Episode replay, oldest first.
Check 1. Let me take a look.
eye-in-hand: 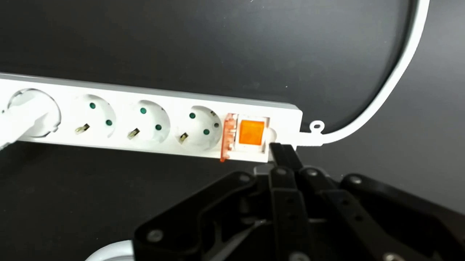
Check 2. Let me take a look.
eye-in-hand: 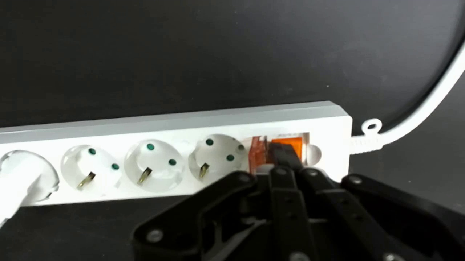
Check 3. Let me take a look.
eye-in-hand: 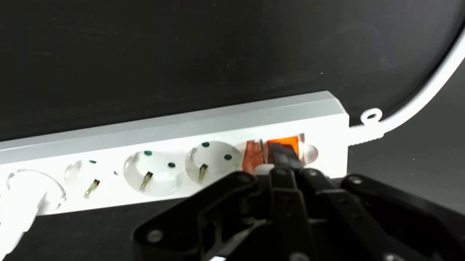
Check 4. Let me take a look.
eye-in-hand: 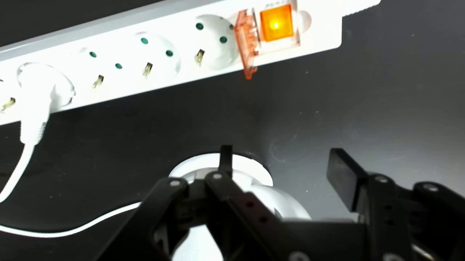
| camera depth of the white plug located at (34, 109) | 18.9 cm |
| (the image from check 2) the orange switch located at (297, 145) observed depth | 17.3 cm |
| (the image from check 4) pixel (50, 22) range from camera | 20.4 cm |
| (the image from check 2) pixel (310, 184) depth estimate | 11.8 cm |
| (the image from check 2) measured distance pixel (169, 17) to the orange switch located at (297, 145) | 12.0 cm |
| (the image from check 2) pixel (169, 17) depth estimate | 17.9 cm |
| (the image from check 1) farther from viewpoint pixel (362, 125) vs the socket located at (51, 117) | pixel (362, 125) |
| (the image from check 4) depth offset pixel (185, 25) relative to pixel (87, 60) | -2.8 cm |
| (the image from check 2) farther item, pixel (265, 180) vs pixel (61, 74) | pixel (61, 74) |
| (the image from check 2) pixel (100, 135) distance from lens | 16.9 cm |
